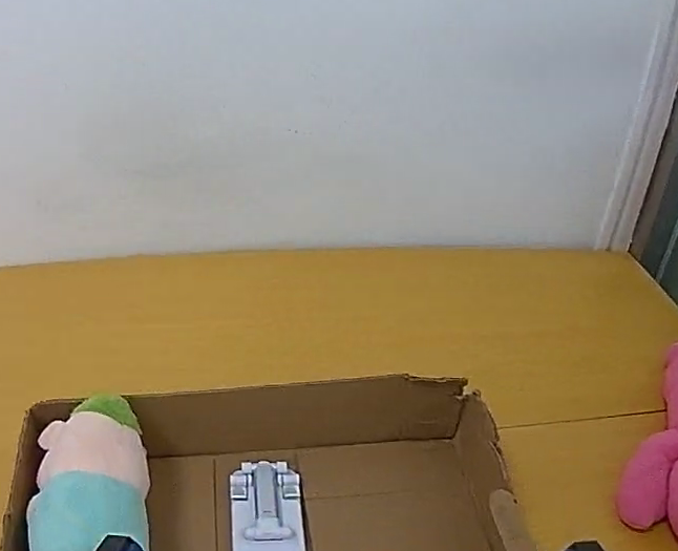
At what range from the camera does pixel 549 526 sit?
0.575 meters

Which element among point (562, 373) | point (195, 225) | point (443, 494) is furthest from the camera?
point (195, 225)

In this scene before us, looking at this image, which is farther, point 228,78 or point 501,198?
point 501,198

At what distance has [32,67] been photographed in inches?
28.71

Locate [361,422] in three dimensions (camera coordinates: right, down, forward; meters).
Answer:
(0.022, 0.146, 0.627)

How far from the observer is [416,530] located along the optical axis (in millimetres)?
559

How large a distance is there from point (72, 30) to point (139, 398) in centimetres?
47.1

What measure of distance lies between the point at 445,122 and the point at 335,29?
0.688ft

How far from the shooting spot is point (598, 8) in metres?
0.819

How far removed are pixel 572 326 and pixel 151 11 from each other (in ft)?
2.300

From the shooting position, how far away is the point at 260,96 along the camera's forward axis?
0.822 metres

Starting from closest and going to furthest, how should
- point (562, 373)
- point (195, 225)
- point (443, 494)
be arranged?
point (443, 494) < point (562, 373) < point (195, 225)

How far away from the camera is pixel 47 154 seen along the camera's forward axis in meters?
0.801

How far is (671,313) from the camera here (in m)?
0.927

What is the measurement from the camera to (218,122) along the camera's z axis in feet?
2.731

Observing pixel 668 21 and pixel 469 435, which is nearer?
pixel 469 435

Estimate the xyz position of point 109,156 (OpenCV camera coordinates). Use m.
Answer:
(-0.309, -0.167, 0.825)

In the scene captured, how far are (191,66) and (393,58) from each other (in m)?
0.261

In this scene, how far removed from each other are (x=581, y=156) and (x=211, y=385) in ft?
2.177

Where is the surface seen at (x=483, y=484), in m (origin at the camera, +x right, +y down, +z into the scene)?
(0.138, 0.197, 0.578)

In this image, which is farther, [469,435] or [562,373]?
[562,373]

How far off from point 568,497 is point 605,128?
0.598 m

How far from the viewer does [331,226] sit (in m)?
0.959
